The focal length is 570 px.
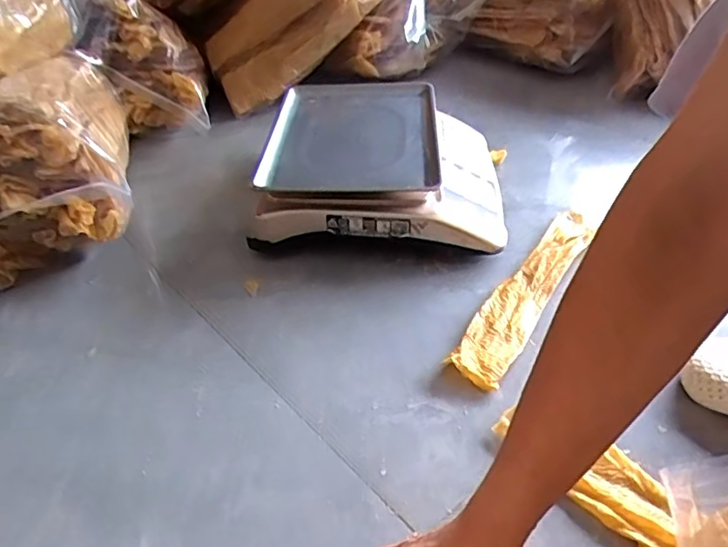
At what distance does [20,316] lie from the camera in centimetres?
70.8

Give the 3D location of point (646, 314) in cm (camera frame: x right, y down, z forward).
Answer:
(15.1, 2.2, 30.5)

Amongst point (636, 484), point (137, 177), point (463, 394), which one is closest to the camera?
point (636, 484)

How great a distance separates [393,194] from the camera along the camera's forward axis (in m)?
0.716

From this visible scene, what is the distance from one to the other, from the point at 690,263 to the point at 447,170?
1.763 ft

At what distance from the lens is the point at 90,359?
0.653m

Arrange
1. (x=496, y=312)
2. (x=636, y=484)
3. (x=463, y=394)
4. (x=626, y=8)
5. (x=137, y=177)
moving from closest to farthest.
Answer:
(x=636, y=484)
(x=463, y=394)
(x=496, y=312)
(x=137, y=177)
(x=626, y=8)

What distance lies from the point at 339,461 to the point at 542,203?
0.513m

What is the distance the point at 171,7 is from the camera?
1145 mm

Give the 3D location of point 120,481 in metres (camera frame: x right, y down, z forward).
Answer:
(-0.226, 0.193, 0.531)

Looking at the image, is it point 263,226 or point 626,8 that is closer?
point 263,226

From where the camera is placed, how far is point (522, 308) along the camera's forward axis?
0.674 metres

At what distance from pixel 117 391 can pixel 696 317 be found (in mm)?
547

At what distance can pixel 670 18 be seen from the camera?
103.1 cm

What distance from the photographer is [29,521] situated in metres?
0.507

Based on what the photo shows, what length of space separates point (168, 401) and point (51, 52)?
648 millimetres

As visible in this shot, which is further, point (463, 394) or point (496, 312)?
point (496, 312)

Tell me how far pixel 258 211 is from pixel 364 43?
580 millimetres

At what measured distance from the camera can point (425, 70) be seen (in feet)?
3.989

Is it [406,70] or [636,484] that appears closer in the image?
[636,484]

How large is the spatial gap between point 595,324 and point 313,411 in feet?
1.108

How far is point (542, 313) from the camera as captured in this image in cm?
67.2

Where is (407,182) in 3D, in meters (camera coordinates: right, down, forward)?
(0.057, -0.117, 0.738)
